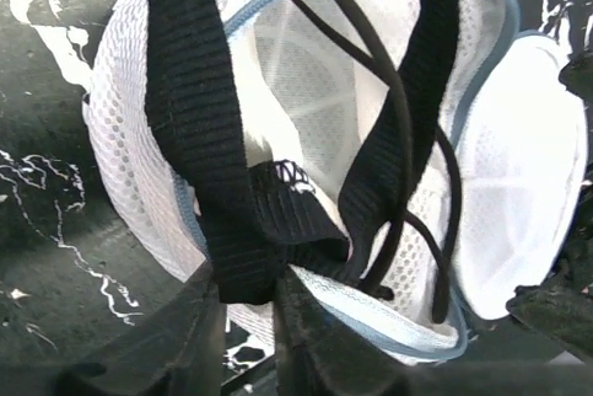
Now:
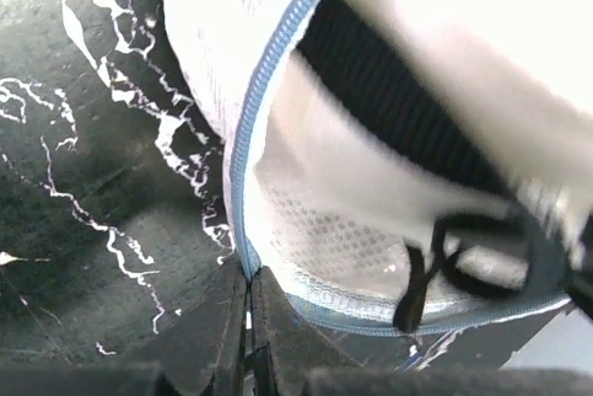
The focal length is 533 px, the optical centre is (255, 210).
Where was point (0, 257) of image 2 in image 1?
[14, 293]
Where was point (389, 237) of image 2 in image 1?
hidden
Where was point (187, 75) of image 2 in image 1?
hidden
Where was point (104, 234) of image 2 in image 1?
[99, 280]
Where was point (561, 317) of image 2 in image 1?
hidden
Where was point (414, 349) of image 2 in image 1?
out of view
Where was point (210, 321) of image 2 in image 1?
on the gripper
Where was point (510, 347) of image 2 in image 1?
out of view
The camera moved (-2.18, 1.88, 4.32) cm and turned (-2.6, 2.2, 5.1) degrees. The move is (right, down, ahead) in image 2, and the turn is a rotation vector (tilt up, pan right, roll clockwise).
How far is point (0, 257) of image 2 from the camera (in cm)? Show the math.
Same point in image 1: (14, 293)
Lens distortion: small
With the camera's turn undone = (14, 293) rotated by (2.6, -2.2, -5.1) degrees = (-2, 292)
Shift in y = 292 - 257 = 35 px
Pixels from centre = 292 - 210 = 82 px
Depth = (focal length · move down - pixels from centre · move ahead) / shift = (533 · 1.88 - 82 · 4.32) / 35 = (1002.04 - 354.24) / 35 = 647.8 / 35 = 18.5 cm
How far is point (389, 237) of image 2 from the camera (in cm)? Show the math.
Same point in image 1: hidden, so can't triangulate
Depth ≈ 12.7 cm
